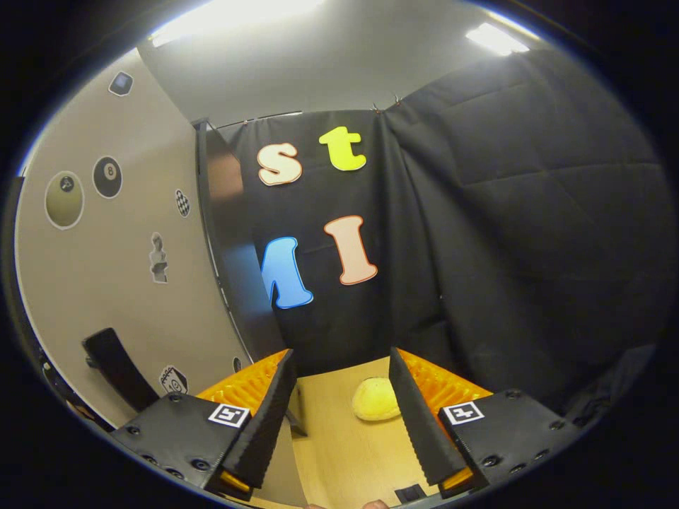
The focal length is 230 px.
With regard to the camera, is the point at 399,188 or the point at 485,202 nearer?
the point at 485,202

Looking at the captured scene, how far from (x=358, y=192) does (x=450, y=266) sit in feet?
1.777

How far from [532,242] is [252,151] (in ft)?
3.802

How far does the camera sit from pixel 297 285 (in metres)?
0.884

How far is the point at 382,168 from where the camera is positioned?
1020 mm

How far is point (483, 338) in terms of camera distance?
679mm

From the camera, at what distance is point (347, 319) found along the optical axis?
3.048 feet

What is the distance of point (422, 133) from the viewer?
83.1 cm

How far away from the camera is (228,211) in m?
0.450

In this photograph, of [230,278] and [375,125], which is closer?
[230,278]

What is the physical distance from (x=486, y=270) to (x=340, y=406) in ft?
2.391

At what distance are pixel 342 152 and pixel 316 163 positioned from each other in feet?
0.507

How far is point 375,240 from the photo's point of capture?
0.984 m

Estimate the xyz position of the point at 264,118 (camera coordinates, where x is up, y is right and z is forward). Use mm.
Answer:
(785, -376, 905)

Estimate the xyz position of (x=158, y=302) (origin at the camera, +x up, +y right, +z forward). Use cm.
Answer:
(-5.6, -19.3, 17.8)

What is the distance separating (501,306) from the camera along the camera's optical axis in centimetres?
62.3

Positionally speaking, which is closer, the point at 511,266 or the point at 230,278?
the point at 230,278
